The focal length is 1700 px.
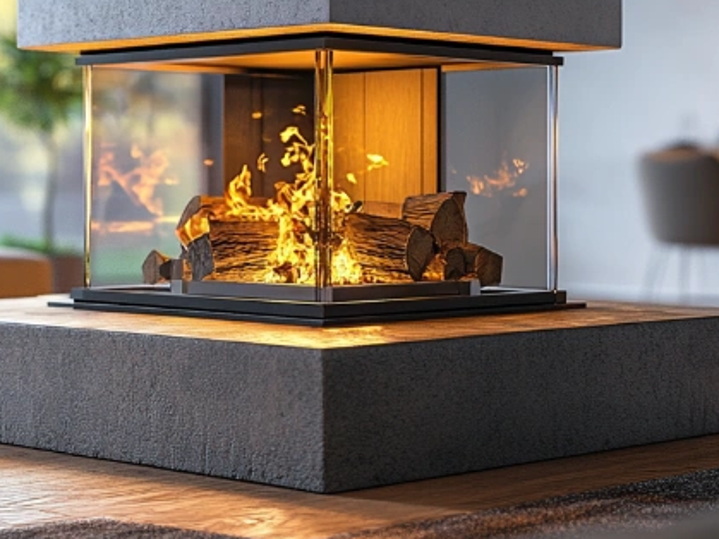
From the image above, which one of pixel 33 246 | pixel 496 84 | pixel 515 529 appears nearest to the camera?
pixel 515 529

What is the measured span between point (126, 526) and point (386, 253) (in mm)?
1262

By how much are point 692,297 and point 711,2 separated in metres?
1.57

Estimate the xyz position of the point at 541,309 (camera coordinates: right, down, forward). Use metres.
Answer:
(0.44, 0.10, 4.13)

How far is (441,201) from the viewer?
394 cm

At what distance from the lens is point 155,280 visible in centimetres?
405

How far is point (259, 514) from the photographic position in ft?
9.72

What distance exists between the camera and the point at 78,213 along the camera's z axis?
29.1 ft

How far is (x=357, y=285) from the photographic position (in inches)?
148

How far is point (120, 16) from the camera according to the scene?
12.8 feet

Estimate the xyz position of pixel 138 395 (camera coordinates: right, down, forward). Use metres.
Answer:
(-0.45, 0.26, 3.48)

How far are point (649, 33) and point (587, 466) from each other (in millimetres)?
6088

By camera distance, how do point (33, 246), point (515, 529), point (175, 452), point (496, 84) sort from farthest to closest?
1. point (33, 246)
2. point (496, 84)
3. point (175, 452)
4. point (515, 529)

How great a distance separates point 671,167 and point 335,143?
4.40 m

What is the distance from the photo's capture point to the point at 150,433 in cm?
347

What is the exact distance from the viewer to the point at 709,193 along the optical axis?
25.7 ft

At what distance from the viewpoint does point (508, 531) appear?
2751 mm

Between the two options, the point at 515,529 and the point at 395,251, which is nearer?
the point at 515,529

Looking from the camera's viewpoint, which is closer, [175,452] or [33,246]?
[175,452]

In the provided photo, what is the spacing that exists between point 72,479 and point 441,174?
1.19 meters

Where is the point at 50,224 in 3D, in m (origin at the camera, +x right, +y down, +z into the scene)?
(-1.54, -0.23, 8.41)

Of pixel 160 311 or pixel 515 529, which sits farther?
pixel 160 311

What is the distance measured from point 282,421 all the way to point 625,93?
6541mm
